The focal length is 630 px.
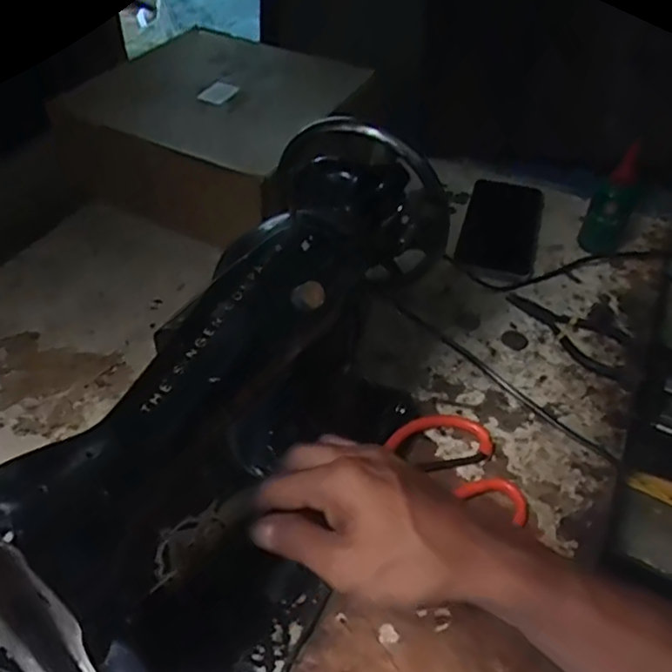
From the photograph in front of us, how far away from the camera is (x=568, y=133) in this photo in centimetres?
72.9

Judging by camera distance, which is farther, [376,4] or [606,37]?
[376,4]

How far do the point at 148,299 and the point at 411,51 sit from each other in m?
0.458

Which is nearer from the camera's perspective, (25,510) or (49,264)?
(25,510)

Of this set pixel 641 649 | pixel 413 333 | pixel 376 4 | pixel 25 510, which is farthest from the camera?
pixel 376 4

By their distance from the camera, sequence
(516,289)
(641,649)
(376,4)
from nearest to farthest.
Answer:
(641,649)
(516,289)
(376,4)

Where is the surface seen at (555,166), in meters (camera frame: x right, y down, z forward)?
(0.273, -0.210, 0.785)

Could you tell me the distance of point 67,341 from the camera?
1.805 ft

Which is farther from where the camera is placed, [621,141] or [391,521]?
[621,141]

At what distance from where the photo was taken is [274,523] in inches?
14.05

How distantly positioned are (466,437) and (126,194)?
41.5 cm

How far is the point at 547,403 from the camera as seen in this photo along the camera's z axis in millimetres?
517

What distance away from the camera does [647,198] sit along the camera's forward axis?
67.3 cm

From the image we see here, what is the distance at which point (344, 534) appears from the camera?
1.077 feet

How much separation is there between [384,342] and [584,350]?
0.587 feet

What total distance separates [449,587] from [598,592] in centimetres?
7.3

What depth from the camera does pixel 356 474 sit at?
33.4 cm

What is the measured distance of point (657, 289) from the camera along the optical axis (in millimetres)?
615

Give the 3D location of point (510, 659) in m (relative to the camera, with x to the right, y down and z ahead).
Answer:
(0.105, 0.195, 0.381)

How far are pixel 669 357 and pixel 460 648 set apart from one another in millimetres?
411

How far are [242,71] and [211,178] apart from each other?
17.9 centimetres

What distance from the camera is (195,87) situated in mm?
668

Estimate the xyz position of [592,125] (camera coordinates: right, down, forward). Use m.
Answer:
(0.271, -0.222, 0.668)
